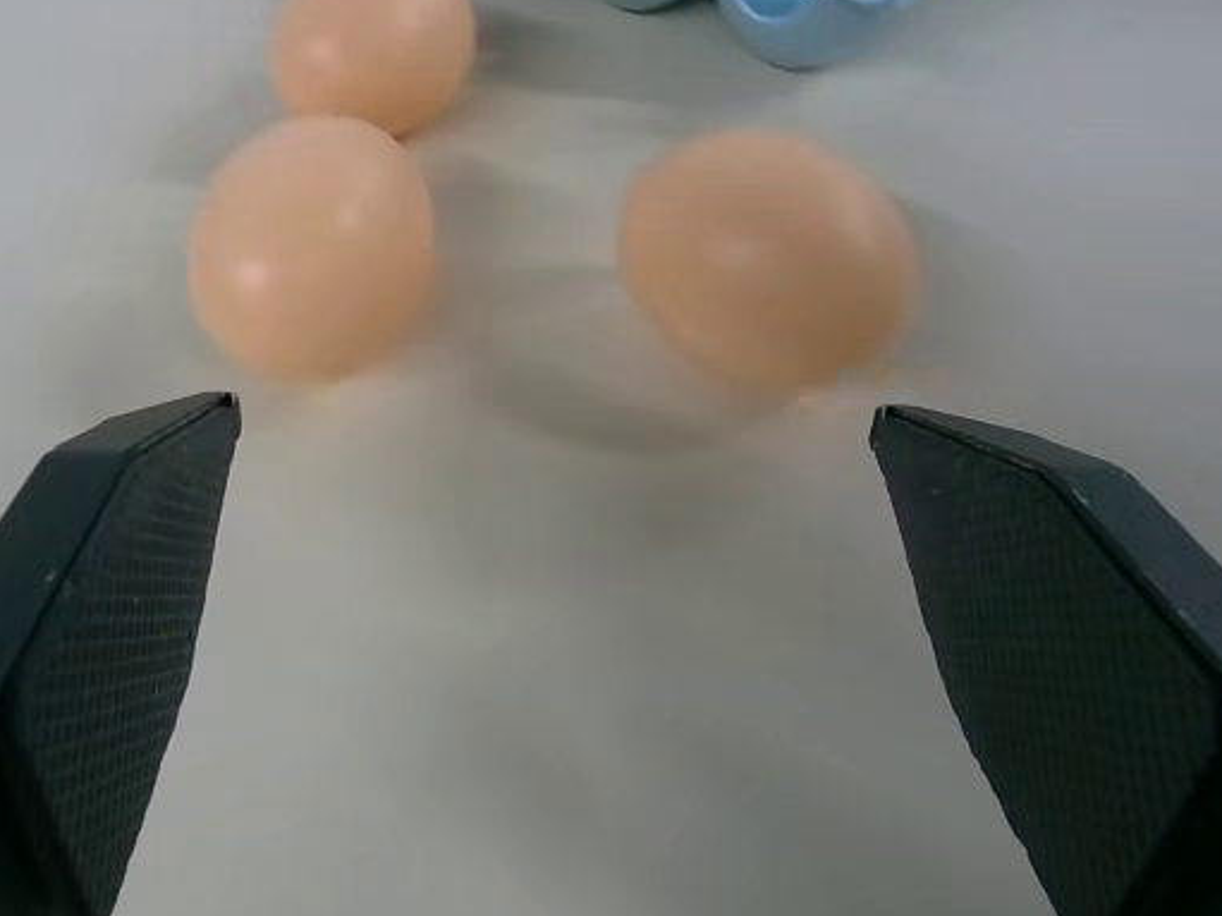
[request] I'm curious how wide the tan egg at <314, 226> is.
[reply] roughly 0.042 m
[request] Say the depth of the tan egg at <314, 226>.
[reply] The depth is 0.153 m.
